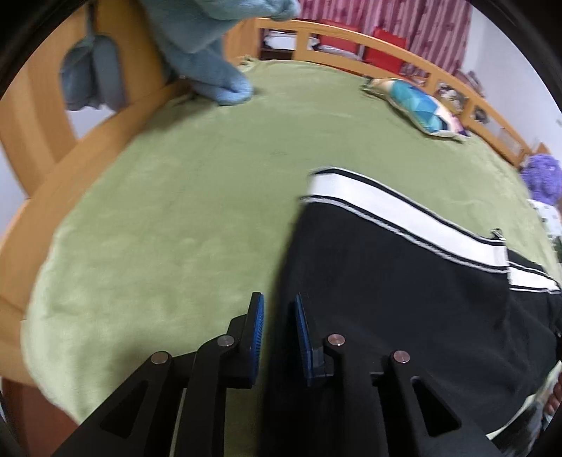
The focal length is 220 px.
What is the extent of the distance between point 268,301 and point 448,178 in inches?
17.38

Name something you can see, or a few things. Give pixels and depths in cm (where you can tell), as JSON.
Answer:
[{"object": "green bed cover", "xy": [183, 210], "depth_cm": 20.5}, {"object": "wooden bed rail", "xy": [48, 168]}, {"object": "patterned cushion", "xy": [417, 105], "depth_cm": 44.0}, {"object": "light blue plush", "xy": [210, 66], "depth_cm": 31.9}]

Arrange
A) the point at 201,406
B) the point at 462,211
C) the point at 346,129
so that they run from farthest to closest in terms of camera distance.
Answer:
the point at 346,129, the point at 462,211, the point at 201,406

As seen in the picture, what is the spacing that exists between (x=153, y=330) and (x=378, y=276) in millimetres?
185

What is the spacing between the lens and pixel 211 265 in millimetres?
175

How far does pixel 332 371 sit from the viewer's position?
0.213 feet

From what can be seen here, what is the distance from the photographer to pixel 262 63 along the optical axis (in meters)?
0.672

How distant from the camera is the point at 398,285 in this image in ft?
0.544

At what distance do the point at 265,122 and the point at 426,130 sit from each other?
45.2cm

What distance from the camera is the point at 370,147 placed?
335mm

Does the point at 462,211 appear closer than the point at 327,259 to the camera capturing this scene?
No

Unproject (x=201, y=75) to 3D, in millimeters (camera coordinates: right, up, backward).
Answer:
(-156, 348, -326)

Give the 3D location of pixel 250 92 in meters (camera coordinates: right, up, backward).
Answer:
(-0.061, 0.342, -0.398)

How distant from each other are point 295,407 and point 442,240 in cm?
21.3

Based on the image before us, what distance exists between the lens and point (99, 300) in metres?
0.134

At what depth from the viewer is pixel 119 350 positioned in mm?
117

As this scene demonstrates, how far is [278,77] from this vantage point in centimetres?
57.7

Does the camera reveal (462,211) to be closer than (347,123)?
Yes
